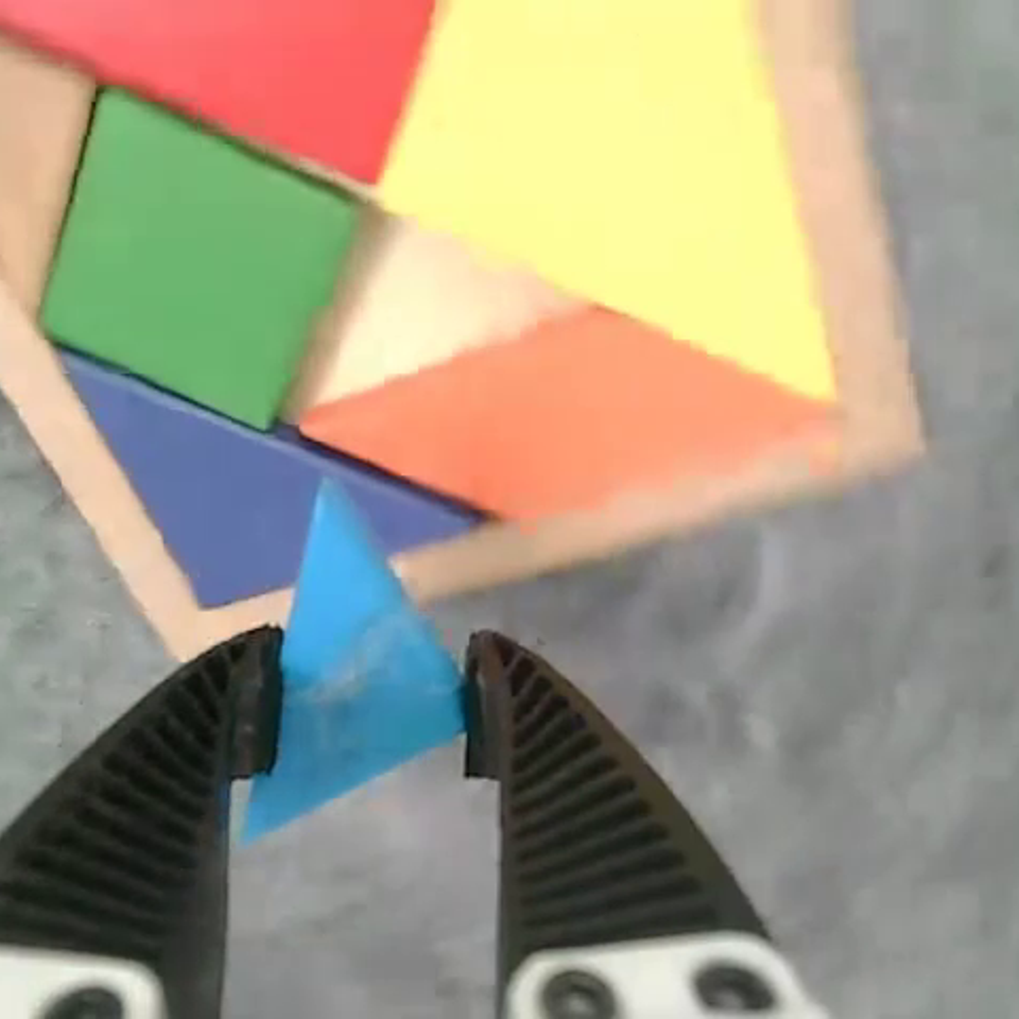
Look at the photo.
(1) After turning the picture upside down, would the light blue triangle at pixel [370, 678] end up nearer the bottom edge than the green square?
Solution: no
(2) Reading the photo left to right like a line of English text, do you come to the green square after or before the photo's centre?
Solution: before
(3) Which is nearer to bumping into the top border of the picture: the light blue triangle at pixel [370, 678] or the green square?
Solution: the green square
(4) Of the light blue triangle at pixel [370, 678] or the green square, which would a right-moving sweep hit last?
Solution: the light blue triangle
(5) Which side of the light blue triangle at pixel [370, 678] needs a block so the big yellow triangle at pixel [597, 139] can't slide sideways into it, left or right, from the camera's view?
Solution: right
